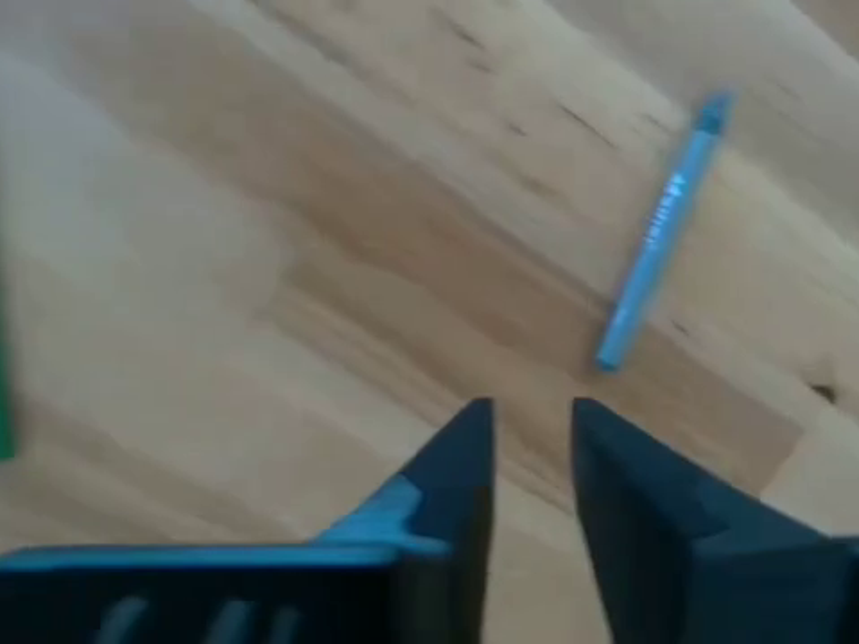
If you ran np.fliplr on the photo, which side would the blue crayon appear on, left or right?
left
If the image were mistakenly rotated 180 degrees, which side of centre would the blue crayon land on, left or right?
left
